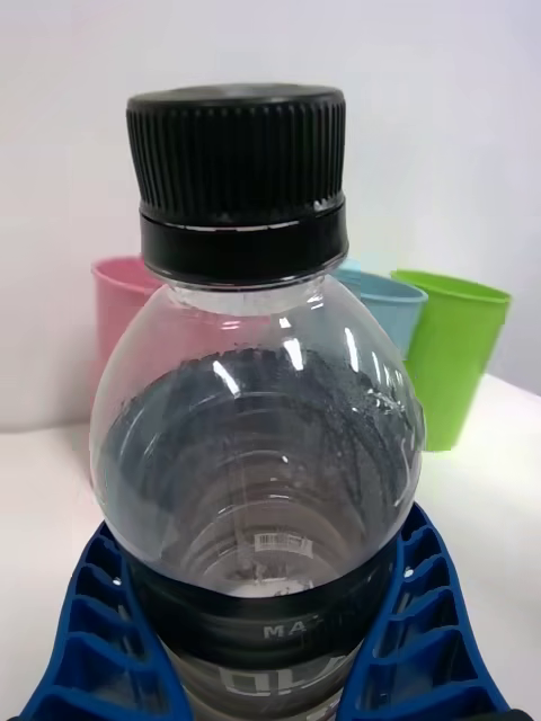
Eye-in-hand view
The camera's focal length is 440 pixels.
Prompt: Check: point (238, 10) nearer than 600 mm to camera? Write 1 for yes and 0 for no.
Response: 1

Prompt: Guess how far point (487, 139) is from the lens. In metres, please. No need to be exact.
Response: 0.72 m.

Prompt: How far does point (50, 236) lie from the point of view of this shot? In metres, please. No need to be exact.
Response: 0.45 m.

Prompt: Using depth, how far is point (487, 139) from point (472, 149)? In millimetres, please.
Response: 35 mm.

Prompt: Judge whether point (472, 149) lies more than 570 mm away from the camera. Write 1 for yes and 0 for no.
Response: 1

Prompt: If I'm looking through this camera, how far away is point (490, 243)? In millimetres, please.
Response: 829 mm.

